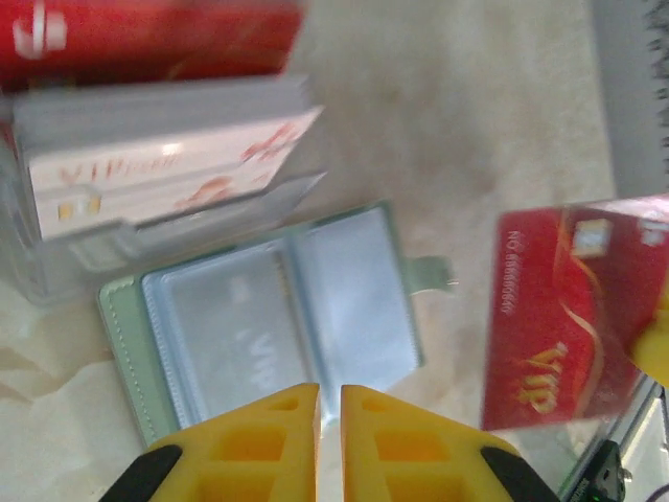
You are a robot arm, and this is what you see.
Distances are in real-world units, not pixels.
Operator: Give me the direct distance from pixel (453, 443) to pixel (511, 258).
Robot: 0.066 m.
Operator: I need to know which is nearer the camera, pixel (117, 112) or pixel (280, 90).
Robot: Pixel (117, 112).
Operator: Looking at this photo, is pixel (511, 258) farther from the camera than pixel (107, 312)? Return a boolean.
Robot: False
Operator: How far back from the lens is pixel (213, 215)?
Robot: 0.177 m.
Operator: What's the distance to pixel (453, 443) from the camera position?
Robot: 0.065 m.
Operator: At what distance from the camera does pixel (215, 47) appear?
Robot: 0.123 m.
